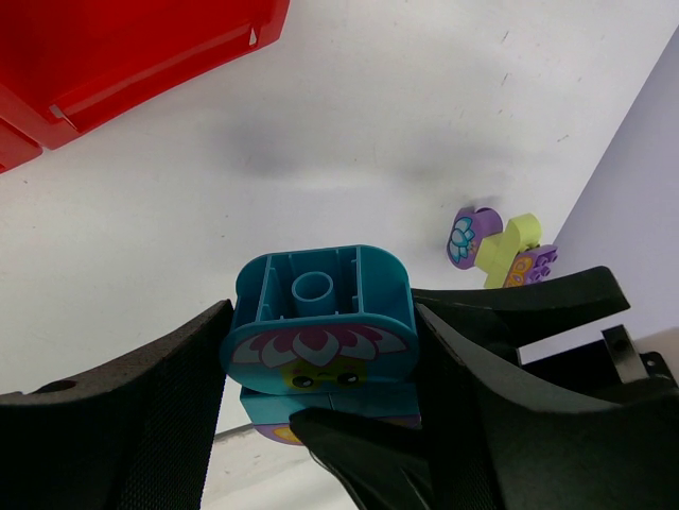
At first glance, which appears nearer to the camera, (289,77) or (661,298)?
(289,77)

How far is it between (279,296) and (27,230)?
0.17 meters

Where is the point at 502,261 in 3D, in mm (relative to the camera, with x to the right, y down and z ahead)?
(155, 4, 392)

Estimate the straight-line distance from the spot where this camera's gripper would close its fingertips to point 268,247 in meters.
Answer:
0.17

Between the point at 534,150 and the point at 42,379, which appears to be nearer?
the point at 42,379

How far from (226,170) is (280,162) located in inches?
1.47

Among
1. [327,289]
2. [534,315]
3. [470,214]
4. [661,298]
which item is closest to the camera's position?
[327,289]

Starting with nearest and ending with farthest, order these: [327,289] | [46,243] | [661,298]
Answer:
[327,289] < [46,243] < [661,298]

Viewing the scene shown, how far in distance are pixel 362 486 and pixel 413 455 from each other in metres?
0.03

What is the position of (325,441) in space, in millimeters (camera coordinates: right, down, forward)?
(-4, 56, 127)

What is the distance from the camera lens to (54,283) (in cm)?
23.9

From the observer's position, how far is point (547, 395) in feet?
0.22

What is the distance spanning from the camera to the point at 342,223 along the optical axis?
341 millimetres

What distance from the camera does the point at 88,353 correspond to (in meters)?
0.28

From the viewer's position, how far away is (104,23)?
0.18m

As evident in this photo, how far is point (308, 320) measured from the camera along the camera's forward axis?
109 mm

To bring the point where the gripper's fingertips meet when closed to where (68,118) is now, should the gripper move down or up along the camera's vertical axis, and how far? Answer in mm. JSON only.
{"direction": "up", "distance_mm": 73}

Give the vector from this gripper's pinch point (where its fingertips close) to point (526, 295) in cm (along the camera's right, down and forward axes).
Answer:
(8.5, -0.2, 2.5)

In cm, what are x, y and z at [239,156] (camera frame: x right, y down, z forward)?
(-6.2, -6.3, 25.9)

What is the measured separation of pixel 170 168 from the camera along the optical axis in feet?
0.79

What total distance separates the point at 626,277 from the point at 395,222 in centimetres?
38.6

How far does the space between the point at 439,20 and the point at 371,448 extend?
0.920ft

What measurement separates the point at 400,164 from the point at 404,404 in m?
0.24

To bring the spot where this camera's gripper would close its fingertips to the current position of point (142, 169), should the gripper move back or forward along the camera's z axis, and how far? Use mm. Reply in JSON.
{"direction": "forward", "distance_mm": 83}

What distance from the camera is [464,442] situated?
8.2 cm

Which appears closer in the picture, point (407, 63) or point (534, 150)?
point (407, 63)

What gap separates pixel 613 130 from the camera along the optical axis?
50.9 cm
